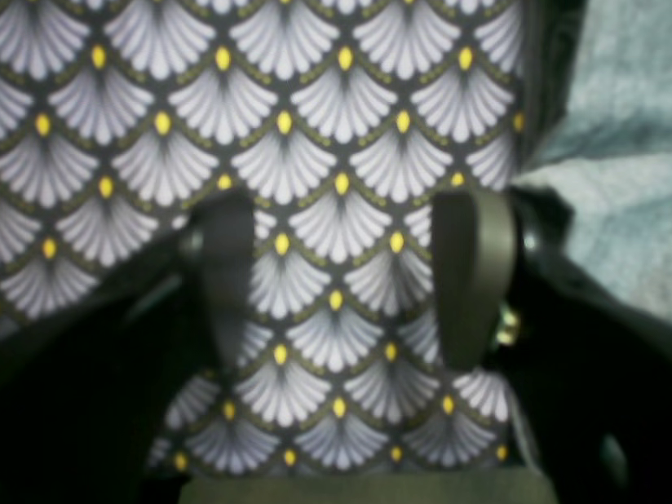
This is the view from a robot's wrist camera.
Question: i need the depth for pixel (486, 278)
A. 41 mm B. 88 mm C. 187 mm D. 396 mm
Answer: B

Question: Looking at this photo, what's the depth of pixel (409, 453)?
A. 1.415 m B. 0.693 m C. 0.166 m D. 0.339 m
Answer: C

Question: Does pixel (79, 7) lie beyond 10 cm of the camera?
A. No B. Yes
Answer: B

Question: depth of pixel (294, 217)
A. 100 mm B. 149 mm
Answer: B

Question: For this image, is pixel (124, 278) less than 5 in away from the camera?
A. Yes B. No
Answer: A

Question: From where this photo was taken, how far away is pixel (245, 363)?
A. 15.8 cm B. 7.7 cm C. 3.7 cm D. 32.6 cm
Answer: A

